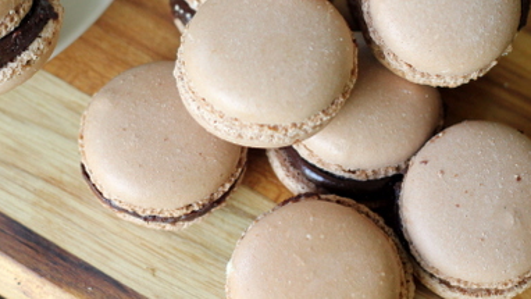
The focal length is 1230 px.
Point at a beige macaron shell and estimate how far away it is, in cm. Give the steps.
Pixel: (267, 53)
Opposite edges: (180, 49), (356, 59)
Span in the image = √((356 − 180)² + (59 − 49)²) = 176 px
Actual span ≈ 4.3 cm
Distance = focal length × actual span ÷ span in the image = 1230 × 4.3 ÷ 176 = 30.1 cm
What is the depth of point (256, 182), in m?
0.337
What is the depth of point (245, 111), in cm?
29.7
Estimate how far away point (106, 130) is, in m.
0.318
